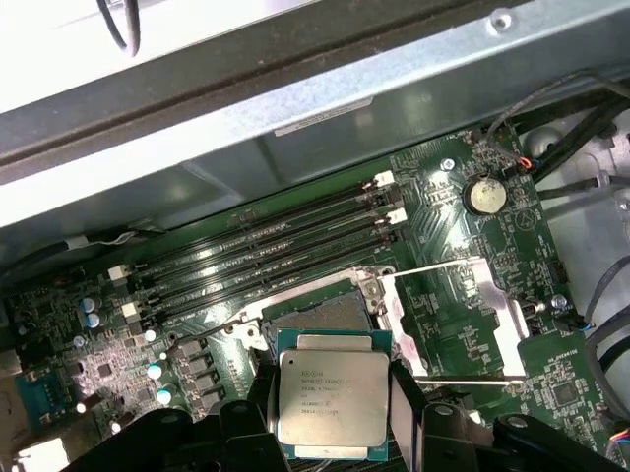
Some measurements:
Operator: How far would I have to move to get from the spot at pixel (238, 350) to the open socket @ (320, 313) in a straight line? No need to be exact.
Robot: They're about 51 millimetres apart.
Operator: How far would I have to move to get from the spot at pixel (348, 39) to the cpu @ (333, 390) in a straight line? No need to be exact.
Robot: They're about 120 millimetres apart.
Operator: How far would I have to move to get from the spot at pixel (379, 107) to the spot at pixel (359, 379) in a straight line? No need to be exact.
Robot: They're about 97 millimetres apart.
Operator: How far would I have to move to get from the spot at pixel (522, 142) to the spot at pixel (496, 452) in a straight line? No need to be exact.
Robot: They're about 200 millimetres apart.
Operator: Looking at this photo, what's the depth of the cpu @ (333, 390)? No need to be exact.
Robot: Its depth is about 147 millimetres.
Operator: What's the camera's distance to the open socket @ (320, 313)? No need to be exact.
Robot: It's about 218 millimetres away.
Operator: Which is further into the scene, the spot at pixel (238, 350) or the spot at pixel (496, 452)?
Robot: The spot at pixel (238, 350), I'd say.
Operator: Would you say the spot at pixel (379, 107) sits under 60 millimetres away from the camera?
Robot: Nope.
